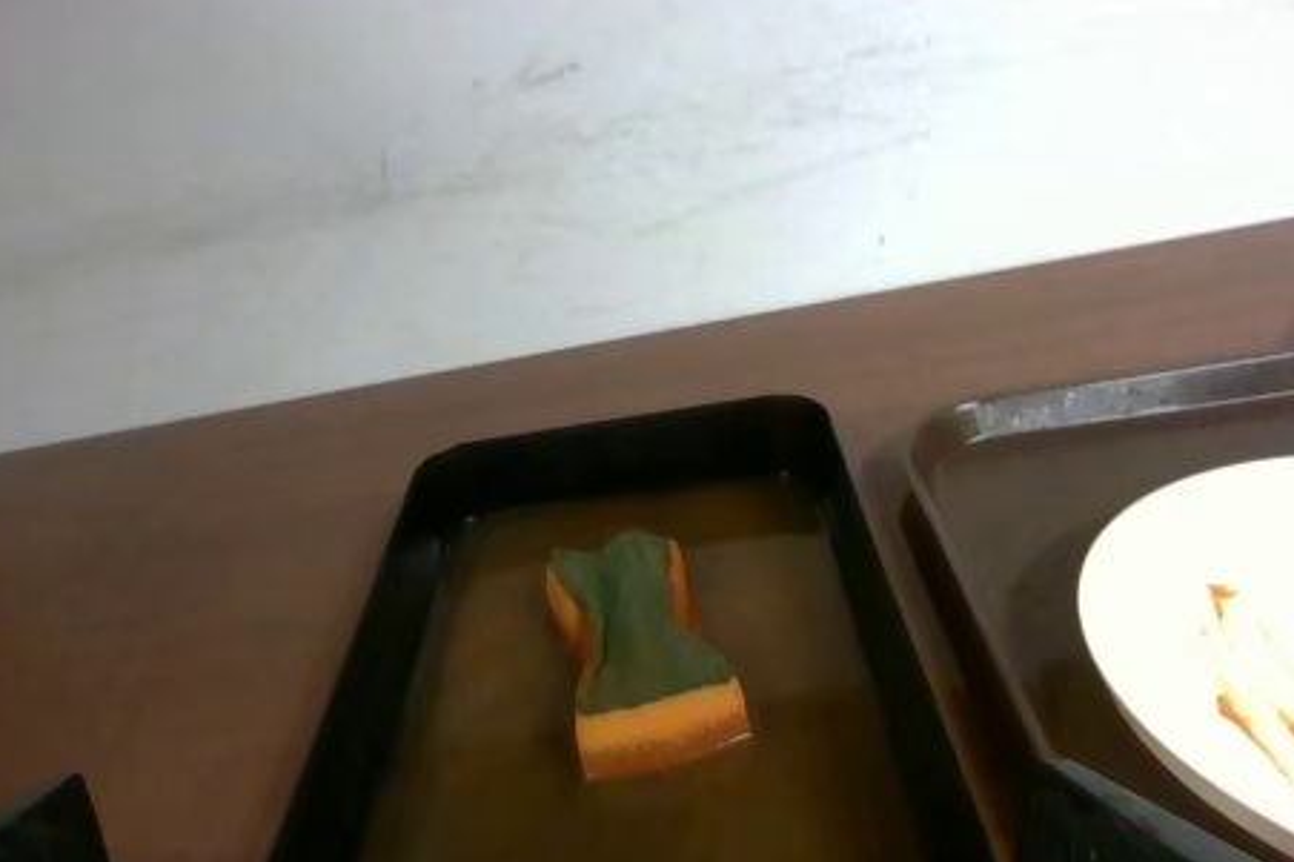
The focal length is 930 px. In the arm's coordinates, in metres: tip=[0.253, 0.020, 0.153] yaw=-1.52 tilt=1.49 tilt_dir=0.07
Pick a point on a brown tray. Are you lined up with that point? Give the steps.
Brown tray: at (1032, 462)
Spot straight below the gripper: below the picture
Gap right in the picture ≈ 0.174 m
Gap up in the picture ≈ 0.291 m
Picture right, in the arm's axes = (cos(yaw), sin(yaw)) = (cos(-1.52), sin(-1.52)) = (0.051, -0.999)
Picture up, in the arm's axes = (-sin(yaw), cos(yaw)) = (0.999, 0.051)
Move = gap right × picture right + gap up × picture up = 0.174 × (0.051, -0.999) + 0.291 × (0.999, 0.051) = (0.300, -0.159) m
Goal = tip + move = (0.253, 0.020) + (0.300, -0.159) = (0.553, -0.139) m
Distance to move = √(0.300² + (-0.159)²) = 0.340 m
Lined up (within 0.02 m)? 0.340 ≥ 0.02, so no
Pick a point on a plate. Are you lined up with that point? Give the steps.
Plate: at (1281, 582)
Spot straight below the gripper: below the picture
Gap right in the picture ≈ 0.217 m
Gap up in the picture ≈ 0.192 m
Picture right, in the arm's axes = (cos(yaw), sin(yaw)) = (cos(-1.52), sin(-1.52)) = (0.051, -0.999)
Picture up, in the arm's axes = (-sin(yaw), cos(yaw)) = (0.999, 0.051)
Move = gap right × picture right + gap up × picture up = 0.217 × (0.051, -0.999) + 0.192 × (0.999, 0.051) = (0.203, -0.207) m
Goal = tip + move = (0.253, 0.020) + (0.203, -0.207) = (0.456, -0.187) m
Distance to move = √(0.203² + (-0.207)²) = 0.290 m
Lined up (within 0.02 m)? 0.290 ≥ 0.02, so no
